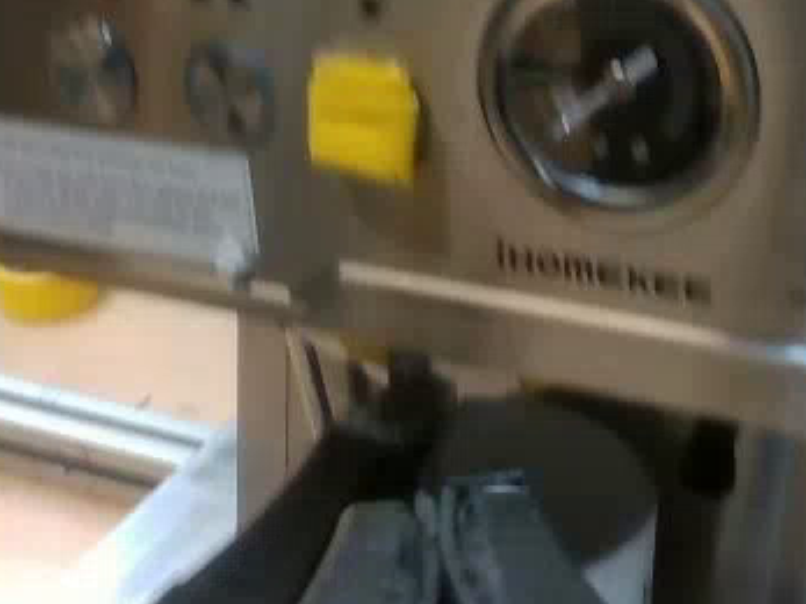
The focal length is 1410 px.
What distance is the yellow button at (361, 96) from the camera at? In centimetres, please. Depth: 25.1 cm.
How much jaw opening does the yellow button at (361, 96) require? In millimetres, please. About 20 mm.
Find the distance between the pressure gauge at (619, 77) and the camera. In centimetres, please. Maybe 23.4 cm.
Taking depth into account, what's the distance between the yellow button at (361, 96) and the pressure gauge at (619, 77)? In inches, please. The distance is about 1.8 in.
